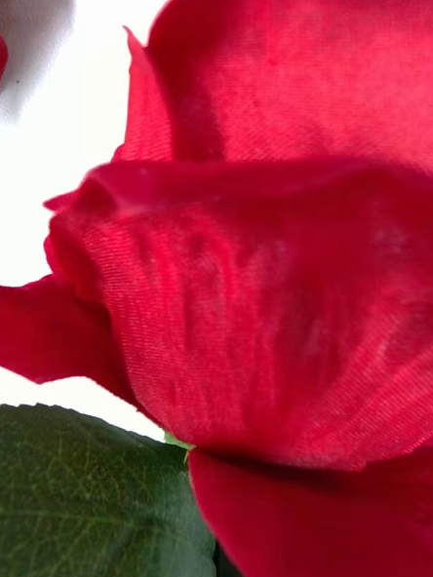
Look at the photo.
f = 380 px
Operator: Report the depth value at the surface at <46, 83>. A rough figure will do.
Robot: 0.09 meters
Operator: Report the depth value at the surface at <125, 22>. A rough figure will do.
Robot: 0.09 meters
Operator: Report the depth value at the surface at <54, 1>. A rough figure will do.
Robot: 0.09 meters
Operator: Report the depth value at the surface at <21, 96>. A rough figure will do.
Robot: 0.09 meters
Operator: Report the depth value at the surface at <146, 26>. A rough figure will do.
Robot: 0.09 meters
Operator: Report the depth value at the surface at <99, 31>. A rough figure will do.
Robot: 0.09 meters
